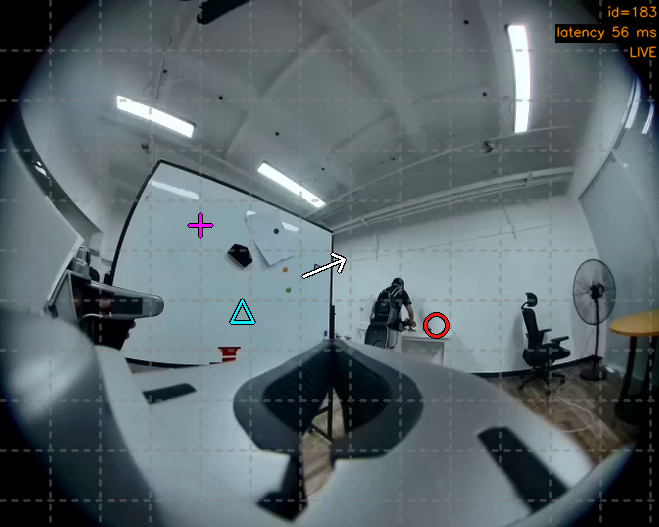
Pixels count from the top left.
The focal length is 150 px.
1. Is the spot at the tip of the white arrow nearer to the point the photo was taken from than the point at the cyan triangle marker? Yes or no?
No.
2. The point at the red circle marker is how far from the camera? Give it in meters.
Approx. 2.14 m.
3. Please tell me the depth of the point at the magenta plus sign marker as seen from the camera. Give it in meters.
Approx. 0.59 m.
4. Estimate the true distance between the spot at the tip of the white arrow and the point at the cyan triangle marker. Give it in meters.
Approx. 3.24 m.
